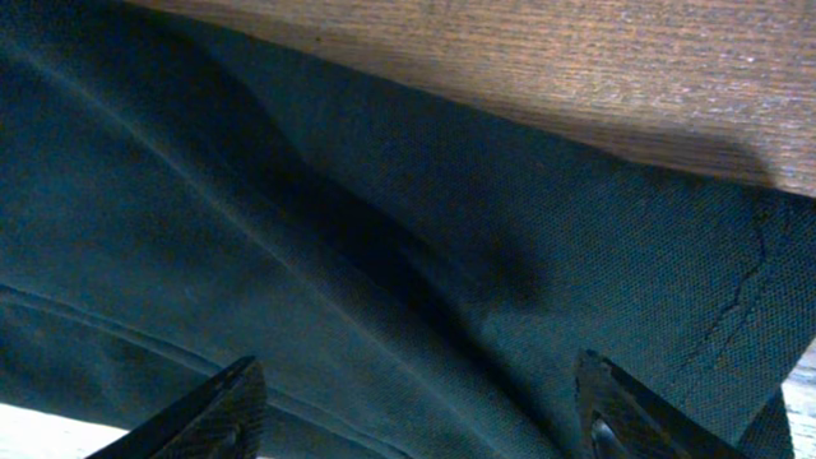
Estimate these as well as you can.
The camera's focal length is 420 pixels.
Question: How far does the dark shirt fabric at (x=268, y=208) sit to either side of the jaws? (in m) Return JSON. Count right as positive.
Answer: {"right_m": -0.046}

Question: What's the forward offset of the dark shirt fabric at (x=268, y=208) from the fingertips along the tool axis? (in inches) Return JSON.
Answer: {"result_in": 2.2}

